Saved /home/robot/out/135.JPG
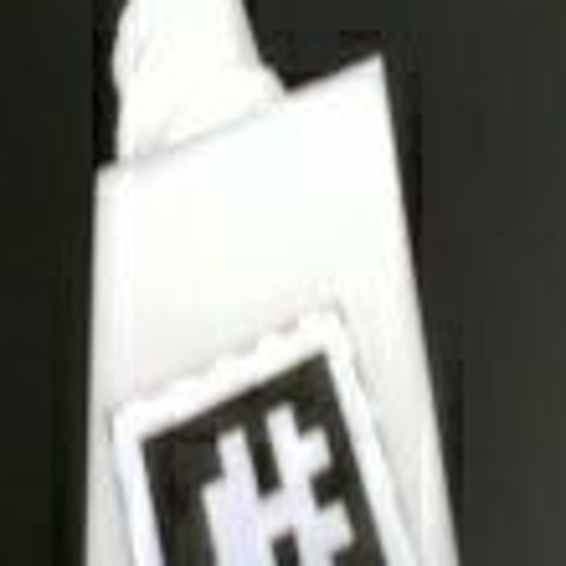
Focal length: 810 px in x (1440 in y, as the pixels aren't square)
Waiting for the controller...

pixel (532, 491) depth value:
16.0 cm
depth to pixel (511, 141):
19.3 cm
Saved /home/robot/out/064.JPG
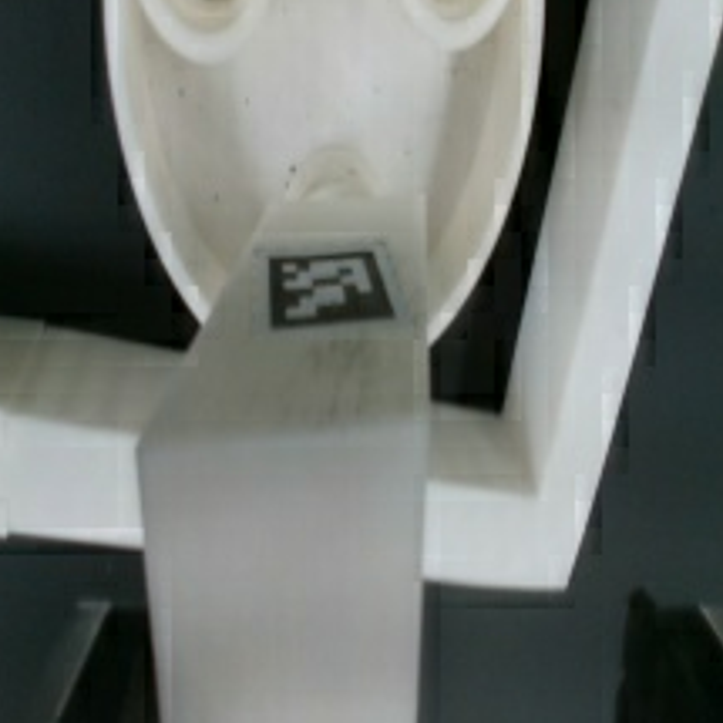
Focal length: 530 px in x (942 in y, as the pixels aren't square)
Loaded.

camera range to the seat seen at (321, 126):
15.0 cm
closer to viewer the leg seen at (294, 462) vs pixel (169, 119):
The leg seen at (294, 462)
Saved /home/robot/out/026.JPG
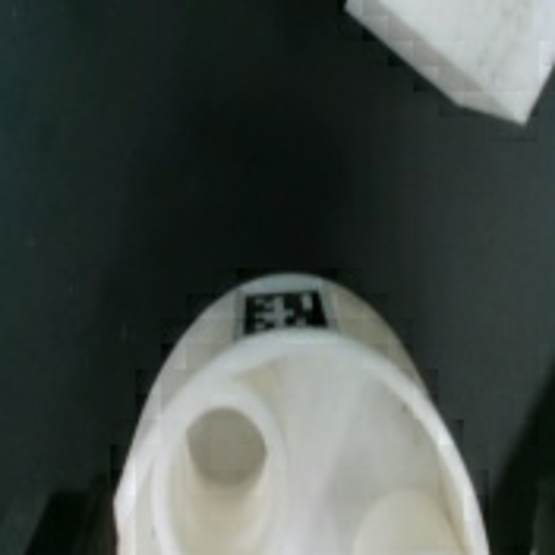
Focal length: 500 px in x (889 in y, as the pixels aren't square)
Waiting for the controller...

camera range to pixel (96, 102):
13.2 cm
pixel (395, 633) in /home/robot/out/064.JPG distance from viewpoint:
7.5 cm
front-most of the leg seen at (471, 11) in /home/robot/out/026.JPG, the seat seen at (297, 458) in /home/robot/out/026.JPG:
The leg
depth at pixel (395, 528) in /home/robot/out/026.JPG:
13.4 cm
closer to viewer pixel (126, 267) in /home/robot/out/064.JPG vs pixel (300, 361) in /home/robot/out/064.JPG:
Pixel (300, 361) in /home/robot/out/064.JPG
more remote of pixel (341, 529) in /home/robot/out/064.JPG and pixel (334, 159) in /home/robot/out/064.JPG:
Pixel (334, 159) in /home/robot/out/064.JPG
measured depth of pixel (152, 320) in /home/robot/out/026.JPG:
14.2 cm
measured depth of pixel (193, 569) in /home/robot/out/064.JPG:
6.7 cm
